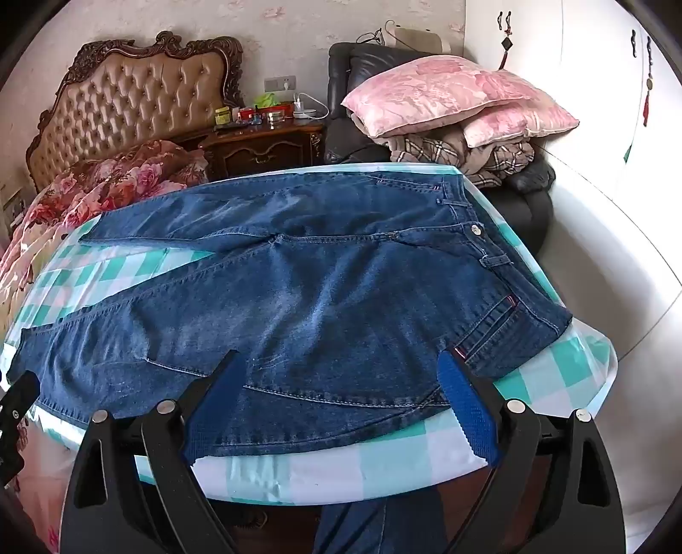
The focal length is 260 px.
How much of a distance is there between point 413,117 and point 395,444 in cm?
73.7

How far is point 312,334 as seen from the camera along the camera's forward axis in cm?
23.8

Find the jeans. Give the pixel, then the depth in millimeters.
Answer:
(299, 289), 277 millimeters

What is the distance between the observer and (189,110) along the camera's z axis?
101.5cm

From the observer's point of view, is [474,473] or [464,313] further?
[464,313]

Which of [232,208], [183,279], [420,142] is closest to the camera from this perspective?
[183,279]

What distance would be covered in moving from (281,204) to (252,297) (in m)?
0.194

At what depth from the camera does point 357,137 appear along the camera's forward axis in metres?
0.731

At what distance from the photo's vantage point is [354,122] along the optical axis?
0.845 metres

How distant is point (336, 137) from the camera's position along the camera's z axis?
77.7 centimetres

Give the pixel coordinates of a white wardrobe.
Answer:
(597, 106)

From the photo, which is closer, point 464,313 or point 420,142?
point 464,313

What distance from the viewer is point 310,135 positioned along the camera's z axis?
98.2 centimetres

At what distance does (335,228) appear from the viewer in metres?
0.328

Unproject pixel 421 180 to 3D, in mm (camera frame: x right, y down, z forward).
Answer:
(147, -197, 457)

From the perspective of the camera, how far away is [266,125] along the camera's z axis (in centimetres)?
101.1

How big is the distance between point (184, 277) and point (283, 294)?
0.150 m

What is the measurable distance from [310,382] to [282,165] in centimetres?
105.6

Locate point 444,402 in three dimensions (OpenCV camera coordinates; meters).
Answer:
(0.081, 0.096, 0.186)
